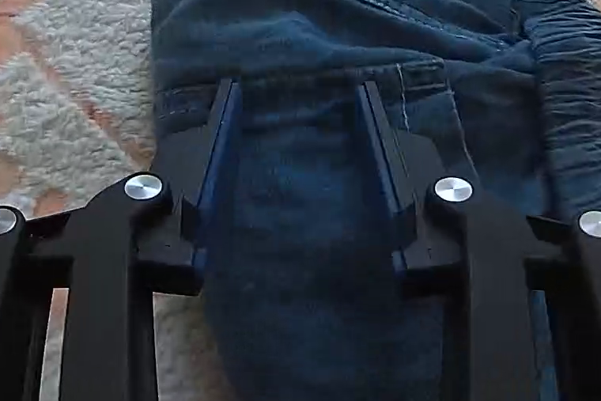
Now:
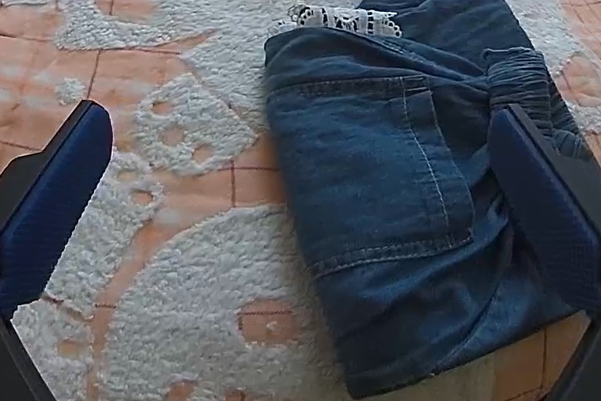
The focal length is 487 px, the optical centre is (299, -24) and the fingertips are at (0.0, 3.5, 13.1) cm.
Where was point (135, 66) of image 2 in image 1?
out of view
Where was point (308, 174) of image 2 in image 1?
[231, 278]
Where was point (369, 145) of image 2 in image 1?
[344, 220]
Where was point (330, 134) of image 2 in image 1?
[268, 197]
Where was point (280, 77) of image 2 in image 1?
[175, 65]
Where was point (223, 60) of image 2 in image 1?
[83, 22]
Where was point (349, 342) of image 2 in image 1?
out of view
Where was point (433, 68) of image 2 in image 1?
[442, 37]
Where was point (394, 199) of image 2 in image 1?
[393, 336]
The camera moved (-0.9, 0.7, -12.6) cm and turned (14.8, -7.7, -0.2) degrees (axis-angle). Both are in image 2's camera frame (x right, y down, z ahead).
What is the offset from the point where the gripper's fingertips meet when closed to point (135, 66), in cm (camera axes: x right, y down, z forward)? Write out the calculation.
In image 1: out of view, so can't triangulate
Depth: about 26.7 cm
Right of the camera: about -9.5 cm
Down from the camera: about 5.2 cm
Offset = (right, down, depth) - fingertips = (-9.5, 5.2, 26.7) - (0.0, 3.5, 13.1) = (-9.5, 1.7, 13.6) cm
If I closed now, would that point be between the fingertips? no
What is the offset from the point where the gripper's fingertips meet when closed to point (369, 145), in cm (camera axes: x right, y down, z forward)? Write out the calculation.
In image 1: (344, 220)
Lens distortion: large, but it has little effect on this depth
Without the rotation = (344, 220) rotated by (-14.8, 7.7, 0.2) degrees = (426, 415)
Shift in y = 415 - 145 = 270 px
Pixels from centre = 415 - (-24) = 439 px
Depth = (focal length * move down - pixels from centre * move ahead) / shift = (487 * 0.7 - 439 * (-12.6)) / 270 = (340.9 - (-5531.4)) / 270 = 5872.3 / 270 = 21.7 cm
Right of the camera: about 3.3 cm
Down from the camera: about 7.9 cm
Offset = (right, down, depth) - fingertips = (3.3, 7.9, 21.7) - (0.0, 3.5, 13.1) = (3.3, 4.4, 8.6) cm
If I closed now, would that point be between the fingertips? no
